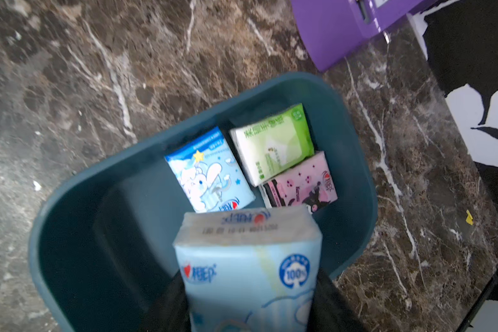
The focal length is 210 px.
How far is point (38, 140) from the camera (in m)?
0.18
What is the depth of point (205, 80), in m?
0.22
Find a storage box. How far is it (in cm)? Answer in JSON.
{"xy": [44, 233], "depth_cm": 13.0}
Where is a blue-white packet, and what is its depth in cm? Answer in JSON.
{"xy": [250, 266], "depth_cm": 6.4}
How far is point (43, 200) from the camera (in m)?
0.18
